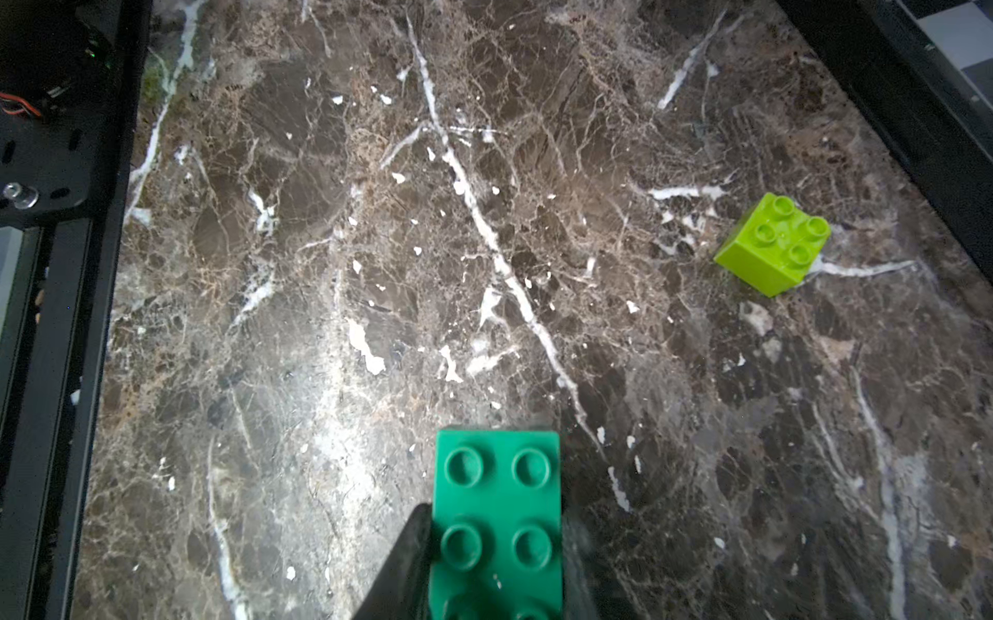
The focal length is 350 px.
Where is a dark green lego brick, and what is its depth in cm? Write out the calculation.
Location: (498, 481)
Edge pixels: (433, 524), (560, 524)
Span in pixels = 560 − 433 = 127 px
Real span ≈ 3.0 cm
Distance = focal length × real span ÷ span in pixels = 350 × 3.0 ÷ 127 = 8.3 cm
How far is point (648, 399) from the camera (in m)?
0.162
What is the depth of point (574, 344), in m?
0.170
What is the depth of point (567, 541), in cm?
7.6
